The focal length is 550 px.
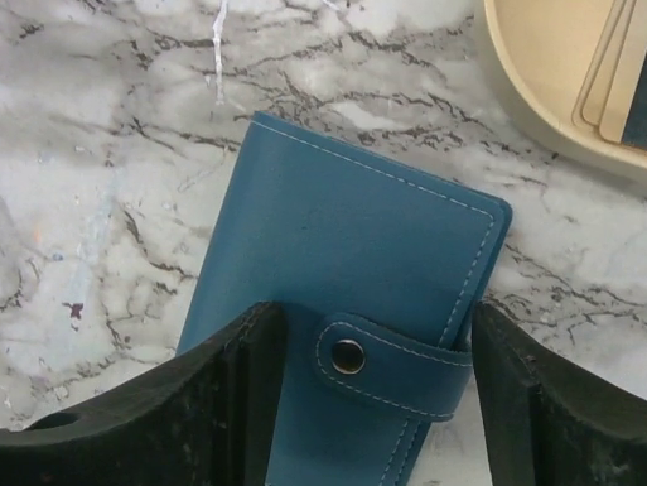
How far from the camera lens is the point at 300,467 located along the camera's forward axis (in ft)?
0.531

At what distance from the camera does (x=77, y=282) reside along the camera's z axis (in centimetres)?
18.1

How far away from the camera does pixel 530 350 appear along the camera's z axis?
101 millimetres

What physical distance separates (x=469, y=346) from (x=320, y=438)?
50 millimetres

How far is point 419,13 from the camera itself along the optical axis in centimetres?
15.1

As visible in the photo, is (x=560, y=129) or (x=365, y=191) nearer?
(x=560, y=129)

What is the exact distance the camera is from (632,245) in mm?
149

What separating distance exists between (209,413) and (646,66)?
5.26 inches

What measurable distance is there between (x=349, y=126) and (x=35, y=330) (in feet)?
0.392

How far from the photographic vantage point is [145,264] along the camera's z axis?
0.579 feet

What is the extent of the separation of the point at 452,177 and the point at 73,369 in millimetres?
134

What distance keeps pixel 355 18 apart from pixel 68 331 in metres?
0.131

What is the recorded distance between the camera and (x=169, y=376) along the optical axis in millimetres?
98

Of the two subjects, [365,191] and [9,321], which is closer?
[365,191]

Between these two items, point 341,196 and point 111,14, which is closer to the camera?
point 341,196

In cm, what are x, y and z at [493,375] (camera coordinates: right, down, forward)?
(3.5, 2.8, 11.0)

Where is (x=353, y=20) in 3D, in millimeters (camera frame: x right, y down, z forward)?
(9, -63, 155)

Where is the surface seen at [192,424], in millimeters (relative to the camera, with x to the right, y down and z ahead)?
(-20, 28, 86)

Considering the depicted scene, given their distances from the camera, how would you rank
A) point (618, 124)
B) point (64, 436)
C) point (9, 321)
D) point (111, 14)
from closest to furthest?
point (64, 436) < point (618, 124) < point (111, 14) < point (9, 321)

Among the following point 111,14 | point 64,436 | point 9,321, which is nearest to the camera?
point 64,436

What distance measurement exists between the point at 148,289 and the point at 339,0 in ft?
0.340

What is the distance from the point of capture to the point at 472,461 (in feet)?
0.548

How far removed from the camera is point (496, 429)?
0.107 meters
